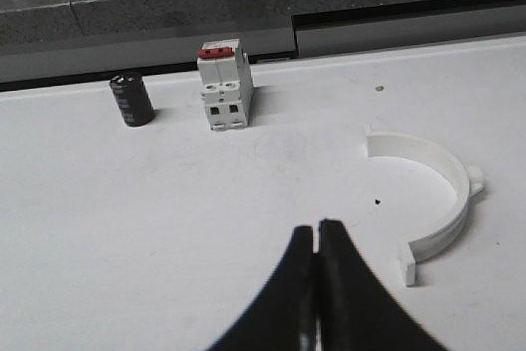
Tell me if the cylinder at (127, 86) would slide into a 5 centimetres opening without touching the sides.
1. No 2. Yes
2

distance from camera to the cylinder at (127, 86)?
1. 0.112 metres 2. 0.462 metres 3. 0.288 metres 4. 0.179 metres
2

